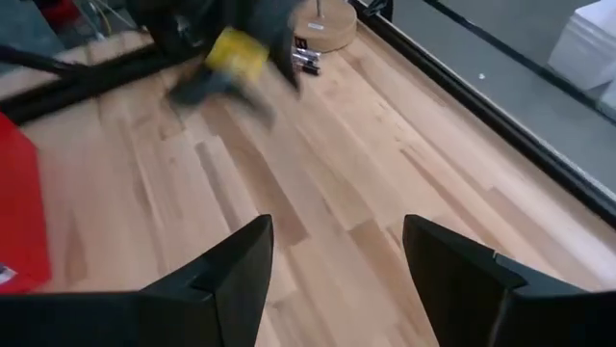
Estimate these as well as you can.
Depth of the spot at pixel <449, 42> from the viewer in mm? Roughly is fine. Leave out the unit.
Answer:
1929
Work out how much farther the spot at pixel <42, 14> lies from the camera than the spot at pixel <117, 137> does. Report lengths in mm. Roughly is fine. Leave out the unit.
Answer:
1231
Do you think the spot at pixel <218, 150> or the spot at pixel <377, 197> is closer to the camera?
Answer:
spot at pixel <377, 197>
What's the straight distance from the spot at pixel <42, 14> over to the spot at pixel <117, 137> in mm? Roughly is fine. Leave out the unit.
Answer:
1915
